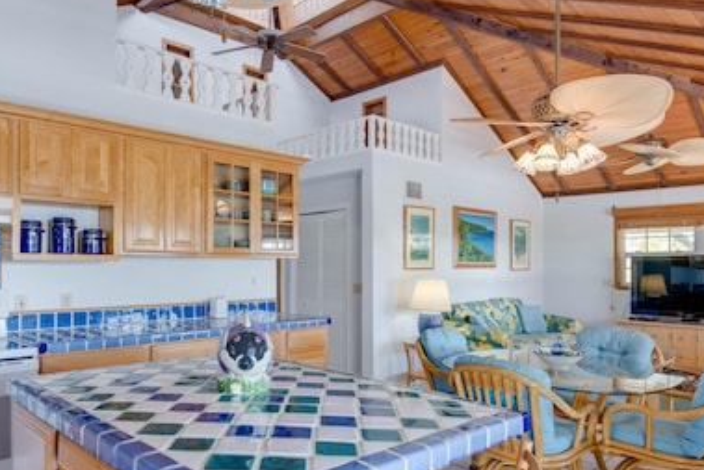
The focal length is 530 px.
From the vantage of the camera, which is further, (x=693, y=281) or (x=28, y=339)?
(x=693, y=281)

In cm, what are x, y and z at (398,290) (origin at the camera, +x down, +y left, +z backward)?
(67, -51, -627)

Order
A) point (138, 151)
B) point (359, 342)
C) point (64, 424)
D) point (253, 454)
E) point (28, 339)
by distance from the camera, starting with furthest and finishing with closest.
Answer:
point (359, 342), point (138, 151), point (28, 339), point (64, 424), point (253, 454)

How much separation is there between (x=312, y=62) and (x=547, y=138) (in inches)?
195

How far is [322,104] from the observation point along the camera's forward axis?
880 centimetres

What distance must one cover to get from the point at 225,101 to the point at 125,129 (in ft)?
5.81

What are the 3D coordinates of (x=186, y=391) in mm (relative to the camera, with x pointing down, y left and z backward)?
(513, 546, -1633)

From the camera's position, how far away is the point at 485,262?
25.6ft

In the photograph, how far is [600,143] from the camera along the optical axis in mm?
4227

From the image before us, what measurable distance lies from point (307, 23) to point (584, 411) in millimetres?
6452

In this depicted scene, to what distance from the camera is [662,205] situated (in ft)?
26.5

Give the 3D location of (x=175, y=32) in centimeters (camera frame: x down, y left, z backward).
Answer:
(-261, 233, -694)

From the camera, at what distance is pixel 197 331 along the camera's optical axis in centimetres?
335

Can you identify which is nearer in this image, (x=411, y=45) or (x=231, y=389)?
(x=231, y=389)

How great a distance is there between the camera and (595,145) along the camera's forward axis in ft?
13.6

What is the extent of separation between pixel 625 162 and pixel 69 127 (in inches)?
286

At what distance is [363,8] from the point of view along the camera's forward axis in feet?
23.6

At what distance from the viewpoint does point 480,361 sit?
2.76 m

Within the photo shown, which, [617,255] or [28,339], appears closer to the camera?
[28,339]

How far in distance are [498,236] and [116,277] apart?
5.89 metres

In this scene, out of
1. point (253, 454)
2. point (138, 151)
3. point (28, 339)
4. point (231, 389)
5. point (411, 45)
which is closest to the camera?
point (253, 454)

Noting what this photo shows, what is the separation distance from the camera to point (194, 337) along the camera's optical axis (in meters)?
3.30

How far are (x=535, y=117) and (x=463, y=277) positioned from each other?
3887mm
